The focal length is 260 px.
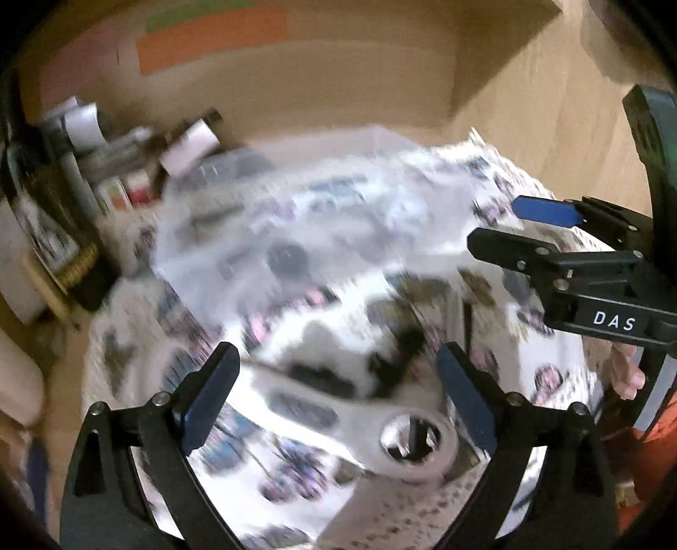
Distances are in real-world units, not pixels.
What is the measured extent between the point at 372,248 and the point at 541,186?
32.7cm

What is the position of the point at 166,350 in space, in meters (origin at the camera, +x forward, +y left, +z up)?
(0.164, 0.134, -0.060)

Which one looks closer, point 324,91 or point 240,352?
point 240,352

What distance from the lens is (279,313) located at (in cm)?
19.3

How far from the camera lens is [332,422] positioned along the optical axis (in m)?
0.122

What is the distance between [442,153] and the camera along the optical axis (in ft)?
1.285

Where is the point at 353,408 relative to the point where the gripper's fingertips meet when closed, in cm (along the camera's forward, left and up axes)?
(-0.5, -0.8, -3.8)

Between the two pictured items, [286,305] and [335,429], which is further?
[286,305]

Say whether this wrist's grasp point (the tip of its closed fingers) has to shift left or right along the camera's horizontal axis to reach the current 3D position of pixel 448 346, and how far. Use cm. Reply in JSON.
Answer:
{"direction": "right", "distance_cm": 4.9}

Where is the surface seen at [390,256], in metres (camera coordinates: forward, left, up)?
(0.221, -0.044, 0.015)

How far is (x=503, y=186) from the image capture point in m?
0.351

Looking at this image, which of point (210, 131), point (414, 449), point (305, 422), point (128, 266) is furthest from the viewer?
point (210, 131)

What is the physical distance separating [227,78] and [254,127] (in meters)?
0.090

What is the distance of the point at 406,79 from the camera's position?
346 millimetres

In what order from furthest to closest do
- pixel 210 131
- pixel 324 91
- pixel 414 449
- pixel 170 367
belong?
pixel 324 91
pixel 210 131
pixel 170 367
pixel 414 449

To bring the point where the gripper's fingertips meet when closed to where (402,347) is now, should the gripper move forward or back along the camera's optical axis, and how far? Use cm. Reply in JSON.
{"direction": "forward", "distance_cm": 4.4}

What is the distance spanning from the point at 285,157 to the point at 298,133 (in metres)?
0.114

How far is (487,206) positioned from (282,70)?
34.1 cm

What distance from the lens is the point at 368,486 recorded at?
0.361ft

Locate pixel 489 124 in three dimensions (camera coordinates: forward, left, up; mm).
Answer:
(346, -265, 263)

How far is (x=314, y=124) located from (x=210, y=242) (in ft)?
0.811

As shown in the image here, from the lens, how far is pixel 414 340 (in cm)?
17.8

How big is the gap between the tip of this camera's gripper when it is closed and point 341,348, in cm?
4.7

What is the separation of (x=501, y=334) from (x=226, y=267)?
0.208 m

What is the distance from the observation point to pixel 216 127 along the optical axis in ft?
0.974

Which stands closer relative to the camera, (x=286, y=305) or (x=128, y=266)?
(x=286, y=305)

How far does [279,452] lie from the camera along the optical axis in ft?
0.409
